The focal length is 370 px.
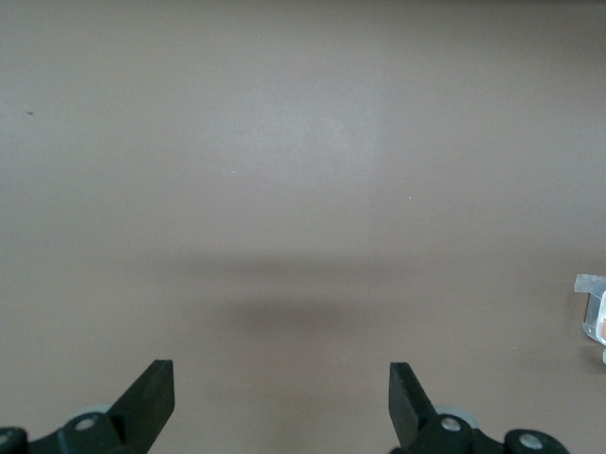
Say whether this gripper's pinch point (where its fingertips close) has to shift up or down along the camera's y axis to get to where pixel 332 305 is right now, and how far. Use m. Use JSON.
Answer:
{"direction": "down", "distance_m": 0.058}

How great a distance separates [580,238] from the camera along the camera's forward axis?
584 mm

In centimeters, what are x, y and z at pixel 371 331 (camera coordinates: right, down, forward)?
(10.7, 16.4, 59.7)

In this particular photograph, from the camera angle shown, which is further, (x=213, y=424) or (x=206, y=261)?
(x=213, y=424)

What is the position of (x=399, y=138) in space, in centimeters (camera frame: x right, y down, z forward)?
(14.1, -14.1, 55.6)

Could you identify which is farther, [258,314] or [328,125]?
[258,314]

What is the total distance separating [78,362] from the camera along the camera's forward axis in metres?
0.593

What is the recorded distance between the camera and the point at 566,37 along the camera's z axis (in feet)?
1.774

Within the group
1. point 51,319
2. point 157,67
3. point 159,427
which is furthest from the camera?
point 51,319

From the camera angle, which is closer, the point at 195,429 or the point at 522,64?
the point at 522,64

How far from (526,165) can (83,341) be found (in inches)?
29.84

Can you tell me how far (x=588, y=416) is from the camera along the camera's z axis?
2.057 feet

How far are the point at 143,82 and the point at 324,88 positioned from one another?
0.875 ft

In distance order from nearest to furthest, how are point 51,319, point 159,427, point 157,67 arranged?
point 159,427 → point 157,67 → point 51,319

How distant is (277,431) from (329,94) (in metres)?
0.556

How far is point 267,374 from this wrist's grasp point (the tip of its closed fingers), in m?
0.476

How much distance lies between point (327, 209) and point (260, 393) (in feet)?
1.069

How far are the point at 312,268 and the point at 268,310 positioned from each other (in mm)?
100

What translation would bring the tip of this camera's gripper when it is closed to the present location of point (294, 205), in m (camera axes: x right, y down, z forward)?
(-0.007, -0.101, 0.402)

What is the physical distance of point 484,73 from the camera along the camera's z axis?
0.545m

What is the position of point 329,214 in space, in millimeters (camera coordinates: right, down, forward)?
(37, -26, 570)

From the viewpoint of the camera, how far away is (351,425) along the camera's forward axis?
0.618 meters

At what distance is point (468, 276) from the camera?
0.588 m

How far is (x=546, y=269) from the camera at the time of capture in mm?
589

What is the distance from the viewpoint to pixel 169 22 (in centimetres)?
52.5

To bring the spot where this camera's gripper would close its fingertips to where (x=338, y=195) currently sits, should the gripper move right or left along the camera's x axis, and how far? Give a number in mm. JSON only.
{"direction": "right", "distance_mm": 60}

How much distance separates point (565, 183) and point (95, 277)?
29.74 inches
